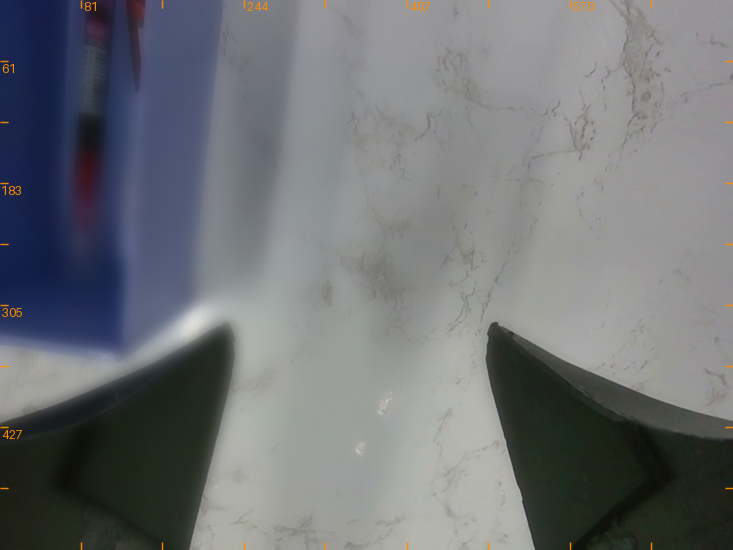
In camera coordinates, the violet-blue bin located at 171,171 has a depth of 0.181 m.
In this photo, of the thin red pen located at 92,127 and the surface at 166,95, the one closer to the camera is the surface at 166,95.
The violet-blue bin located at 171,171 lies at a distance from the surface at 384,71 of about 0.107 m.
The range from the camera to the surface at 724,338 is 0.224 m.
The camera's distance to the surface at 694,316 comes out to 0.223 m.
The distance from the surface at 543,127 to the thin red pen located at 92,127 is 0.214 m.
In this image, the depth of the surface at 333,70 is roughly 0.211 m.
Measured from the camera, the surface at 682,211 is 0.214 m away.
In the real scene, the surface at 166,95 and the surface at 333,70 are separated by 0.081 m, point to point.
